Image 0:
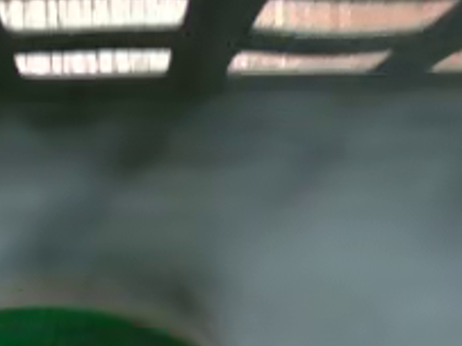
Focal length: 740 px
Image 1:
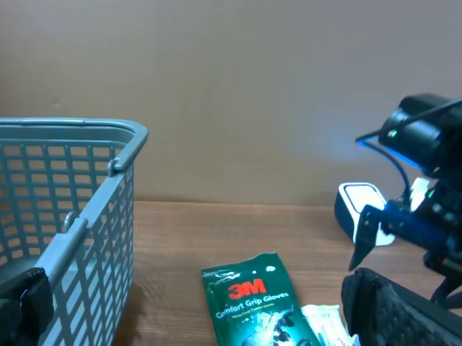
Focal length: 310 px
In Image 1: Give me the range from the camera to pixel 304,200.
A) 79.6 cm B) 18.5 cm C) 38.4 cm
A) 79.6 cm
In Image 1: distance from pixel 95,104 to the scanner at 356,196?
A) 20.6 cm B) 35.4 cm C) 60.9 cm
C) 60.9 cm
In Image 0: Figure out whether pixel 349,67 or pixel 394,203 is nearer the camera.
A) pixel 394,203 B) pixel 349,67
B) pixel 349,67
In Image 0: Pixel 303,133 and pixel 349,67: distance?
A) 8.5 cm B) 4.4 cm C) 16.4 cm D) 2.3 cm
D) 2.3 cm
